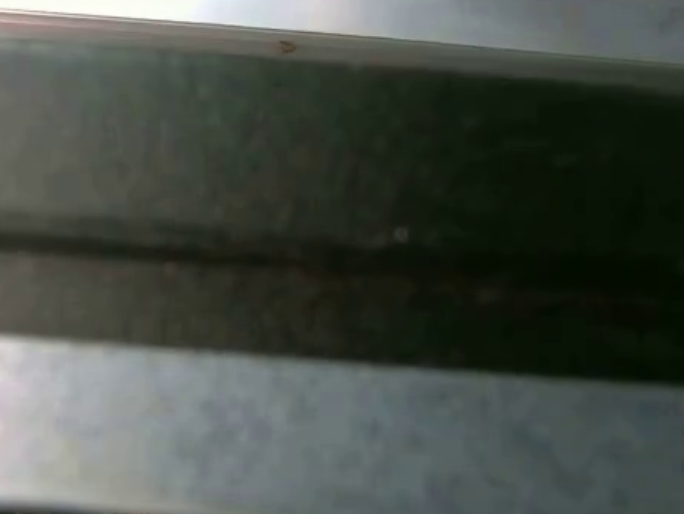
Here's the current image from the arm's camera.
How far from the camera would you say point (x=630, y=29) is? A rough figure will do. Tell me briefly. 21 cm.
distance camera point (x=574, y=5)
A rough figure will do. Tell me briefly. Looks like 21 cm.
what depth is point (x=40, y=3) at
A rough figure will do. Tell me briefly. Close to 20 cm.
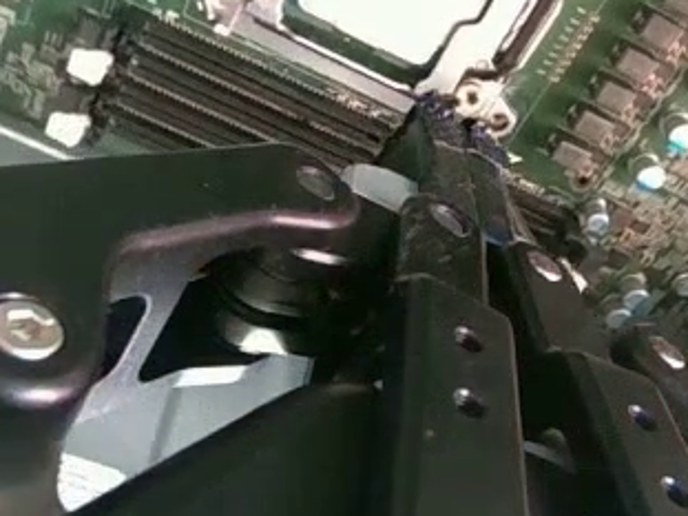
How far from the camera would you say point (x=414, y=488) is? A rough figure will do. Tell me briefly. 7 cm.
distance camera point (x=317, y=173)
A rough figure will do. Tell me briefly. Looks like 11 cm.
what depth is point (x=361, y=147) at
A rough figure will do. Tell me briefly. Close to 25 cm.
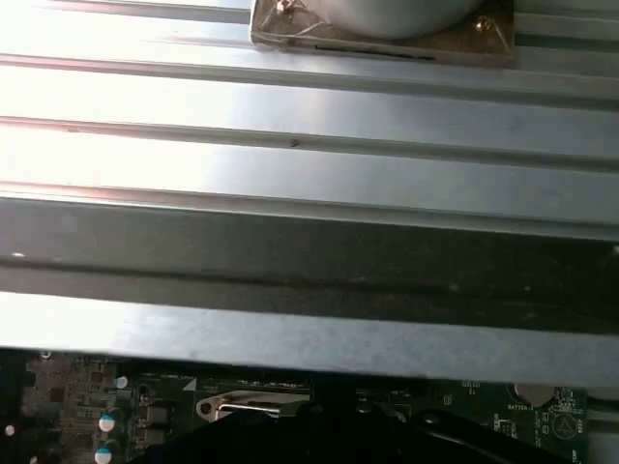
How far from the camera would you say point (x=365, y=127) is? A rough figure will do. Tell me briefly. 23 cm.
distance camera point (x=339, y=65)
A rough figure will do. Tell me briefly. Looks like 23 cm.
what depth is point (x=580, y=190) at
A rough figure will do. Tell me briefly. Close to 22 cm.
